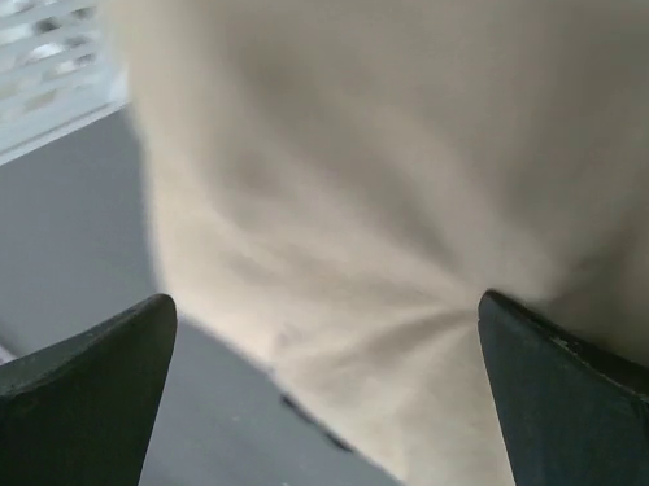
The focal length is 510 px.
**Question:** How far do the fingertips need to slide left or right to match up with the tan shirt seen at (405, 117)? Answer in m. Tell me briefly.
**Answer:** 0.022 m right.

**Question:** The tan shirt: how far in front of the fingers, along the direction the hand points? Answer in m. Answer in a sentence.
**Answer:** The tan shirt is 0.033 m ahead.

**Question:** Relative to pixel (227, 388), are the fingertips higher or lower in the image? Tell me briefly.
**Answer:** The fingertips are higher in the image.

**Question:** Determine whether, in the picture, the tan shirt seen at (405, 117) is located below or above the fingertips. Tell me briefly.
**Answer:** In the picture, the tan shirt seen at (405, 117) is above the fingertips.

